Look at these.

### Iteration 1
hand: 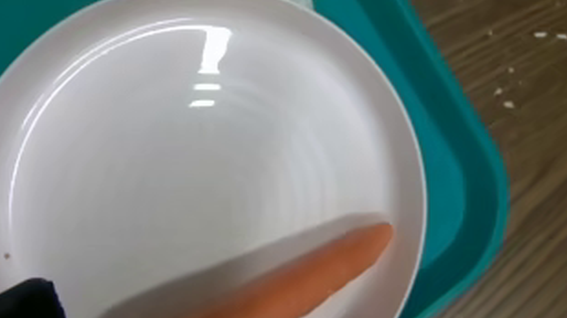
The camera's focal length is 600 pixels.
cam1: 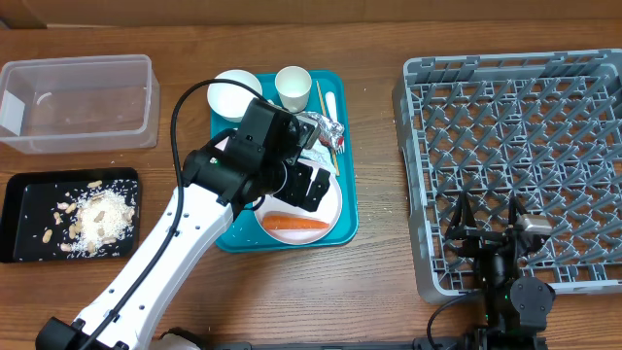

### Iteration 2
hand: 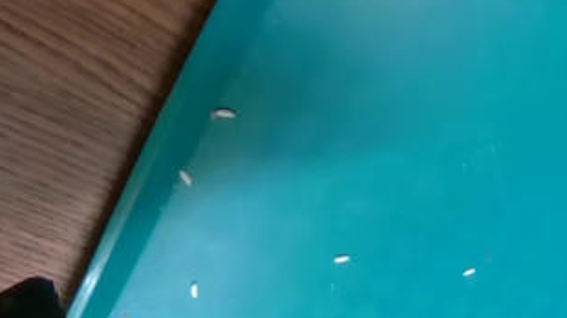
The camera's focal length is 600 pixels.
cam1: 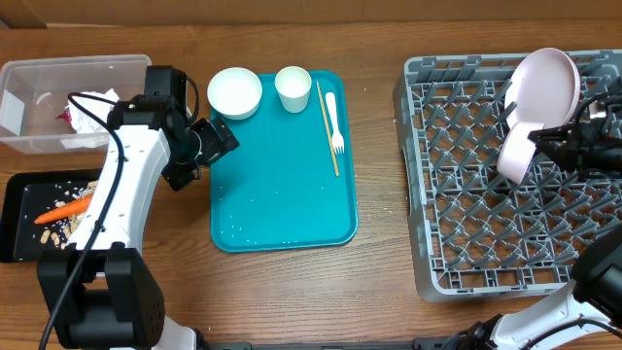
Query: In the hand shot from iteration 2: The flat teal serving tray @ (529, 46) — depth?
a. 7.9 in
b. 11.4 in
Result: a
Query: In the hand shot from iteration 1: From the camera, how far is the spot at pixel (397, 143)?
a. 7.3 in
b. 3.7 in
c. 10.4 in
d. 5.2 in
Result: c
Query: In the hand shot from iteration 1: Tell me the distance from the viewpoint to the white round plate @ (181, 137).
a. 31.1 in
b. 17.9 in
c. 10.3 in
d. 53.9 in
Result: c
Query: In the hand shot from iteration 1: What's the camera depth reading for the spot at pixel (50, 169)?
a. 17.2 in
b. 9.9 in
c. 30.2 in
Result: b
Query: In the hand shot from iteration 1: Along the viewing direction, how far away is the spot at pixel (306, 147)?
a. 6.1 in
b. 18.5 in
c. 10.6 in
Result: c
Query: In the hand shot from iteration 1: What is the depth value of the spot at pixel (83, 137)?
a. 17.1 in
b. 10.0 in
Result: b
